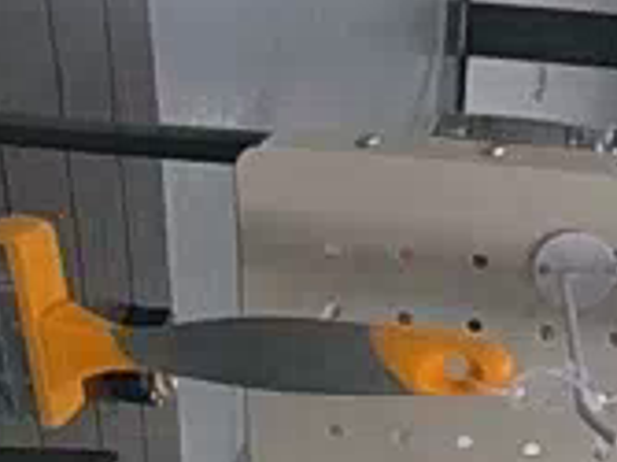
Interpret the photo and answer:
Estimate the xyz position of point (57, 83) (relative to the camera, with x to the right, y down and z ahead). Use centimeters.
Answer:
(-19.6, -12.1, 70.3)

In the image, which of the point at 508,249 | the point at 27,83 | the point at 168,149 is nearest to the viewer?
the point at 508,249

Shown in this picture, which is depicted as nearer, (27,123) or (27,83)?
(27,123)

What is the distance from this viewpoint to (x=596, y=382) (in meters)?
0.317

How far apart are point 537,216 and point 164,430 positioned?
0.759 m

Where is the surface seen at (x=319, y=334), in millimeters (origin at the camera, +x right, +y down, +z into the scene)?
(4, 30, 238)

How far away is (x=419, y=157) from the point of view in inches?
11.94

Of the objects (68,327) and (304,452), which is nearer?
(68,327)

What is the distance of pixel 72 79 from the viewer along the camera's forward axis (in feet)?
2.362

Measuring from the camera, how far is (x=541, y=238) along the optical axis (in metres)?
0.299

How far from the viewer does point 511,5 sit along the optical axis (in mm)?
4882

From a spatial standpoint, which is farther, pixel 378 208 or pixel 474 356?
pixel 378 208

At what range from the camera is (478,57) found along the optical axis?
16.685ft

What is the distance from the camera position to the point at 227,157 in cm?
33.3

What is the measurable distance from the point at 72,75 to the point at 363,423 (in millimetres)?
475

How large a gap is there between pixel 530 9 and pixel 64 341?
5047mm

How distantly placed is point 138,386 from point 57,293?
0.617 meters

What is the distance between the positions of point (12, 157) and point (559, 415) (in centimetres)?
48.4

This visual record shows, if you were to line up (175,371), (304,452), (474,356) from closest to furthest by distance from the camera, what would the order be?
(474,356)
(175,371)
(304,452)

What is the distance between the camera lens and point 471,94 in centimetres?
519.5

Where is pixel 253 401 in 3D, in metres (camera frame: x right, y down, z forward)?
(-0.022, 0.074, 0.365)

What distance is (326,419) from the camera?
0.358 meters

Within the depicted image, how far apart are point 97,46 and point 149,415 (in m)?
0.410
